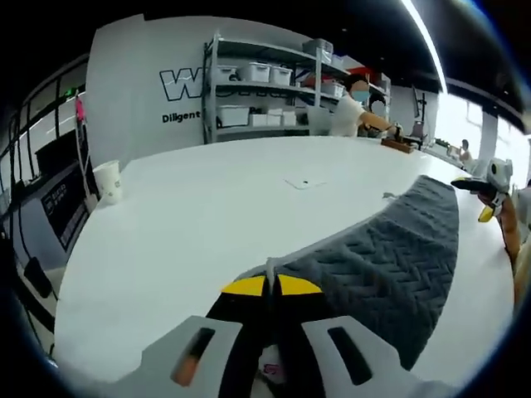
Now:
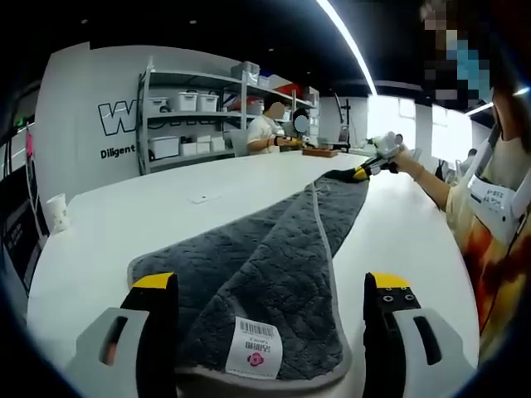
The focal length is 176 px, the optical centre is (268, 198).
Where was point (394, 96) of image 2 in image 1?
[464, 98]
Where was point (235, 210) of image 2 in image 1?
[350, 207]
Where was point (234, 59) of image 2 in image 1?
[305, 35]
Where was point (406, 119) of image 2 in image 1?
[472, 126]
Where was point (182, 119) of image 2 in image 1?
[252, 90]
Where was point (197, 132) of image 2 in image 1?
[267, 104]
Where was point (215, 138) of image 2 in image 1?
[286, 113]
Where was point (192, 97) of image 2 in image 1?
[265, 68]
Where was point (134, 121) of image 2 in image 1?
[200, 88]
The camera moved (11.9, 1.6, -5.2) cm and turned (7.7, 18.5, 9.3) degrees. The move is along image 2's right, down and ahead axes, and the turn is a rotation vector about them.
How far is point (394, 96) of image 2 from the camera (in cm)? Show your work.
Match in image 1: (464, 98)
Lens distortion: too large to triangulate
Depth ≈ 390.4 cm
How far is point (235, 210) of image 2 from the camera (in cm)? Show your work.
Match in image 1: (350, 207)
Lens distortion: too large to triangulate
Depth ≈ 36.1 cm
